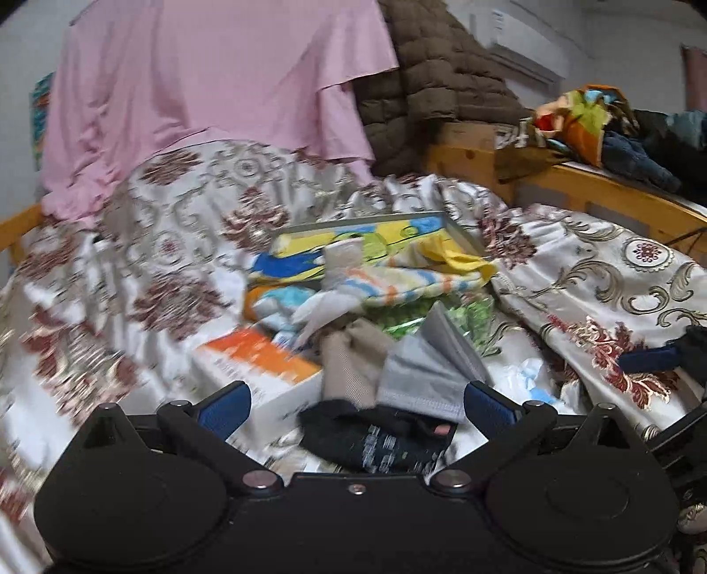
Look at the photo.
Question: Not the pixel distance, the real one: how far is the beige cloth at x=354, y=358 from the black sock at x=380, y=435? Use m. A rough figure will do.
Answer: That's roughly 0.09 meters.

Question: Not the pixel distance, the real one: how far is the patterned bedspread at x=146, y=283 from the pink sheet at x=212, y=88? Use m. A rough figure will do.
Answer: That's roughly 0.83 meters.

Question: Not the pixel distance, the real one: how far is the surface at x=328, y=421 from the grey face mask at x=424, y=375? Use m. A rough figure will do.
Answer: That's roughly 0.08 meters.

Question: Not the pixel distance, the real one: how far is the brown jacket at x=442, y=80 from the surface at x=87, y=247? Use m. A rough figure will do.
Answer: That's roughly 0.90 meters.

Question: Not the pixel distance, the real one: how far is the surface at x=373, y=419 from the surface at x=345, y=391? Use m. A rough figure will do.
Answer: That's roughly 0.04 meters.

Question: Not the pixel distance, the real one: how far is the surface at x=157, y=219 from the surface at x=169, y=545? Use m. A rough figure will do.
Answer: That's roughly 0.69 meters.

